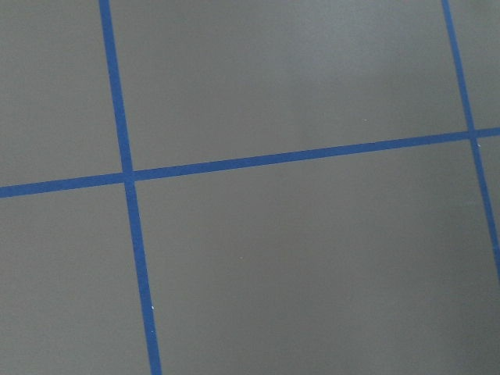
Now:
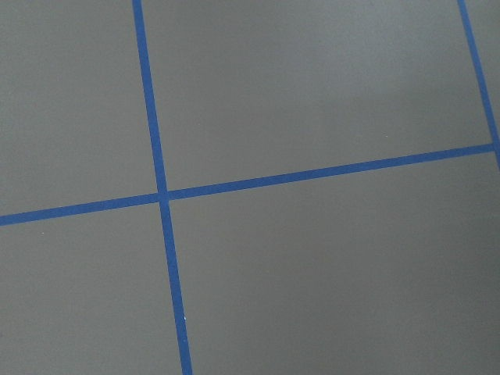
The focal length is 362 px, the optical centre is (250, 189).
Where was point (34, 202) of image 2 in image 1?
out of view
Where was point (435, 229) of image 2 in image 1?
[410, 215]
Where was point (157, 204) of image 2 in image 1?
[122, 184]
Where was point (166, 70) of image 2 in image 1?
[134, 39]
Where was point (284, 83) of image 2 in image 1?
[261, 59]
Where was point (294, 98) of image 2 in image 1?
[272, 76]
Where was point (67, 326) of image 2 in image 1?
[19, 317]
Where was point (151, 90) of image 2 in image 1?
[117, 60]
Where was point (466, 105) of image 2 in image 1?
[443, 92]
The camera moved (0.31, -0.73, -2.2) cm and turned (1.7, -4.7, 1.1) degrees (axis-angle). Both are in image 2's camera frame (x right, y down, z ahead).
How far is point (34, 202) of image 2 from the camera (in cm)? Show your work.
Match in image 1: out of view, so can't triangulate
Estimated depth ≈ 38.1 cm
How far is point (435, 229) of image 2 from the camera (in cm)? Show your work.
Match in image 1: (410, 215)
Lens distortion: small
Corrected for the turn = (410, 215) rotated by (-1.7, 4.7, -1.1) degrees = (448, 224)
Parallax in x = 448 - 435 = 13 px
Pixels from centre = 448 - 250 = 198 px
Depth = (focal length * move right - pixels from centre * move ahead) / parallax = (362 * 0.31 - 198 * (-2.2)) / 13 = (112.22 - (-435.6)) / 13 = 547.82 / 13 = 42.1 cm
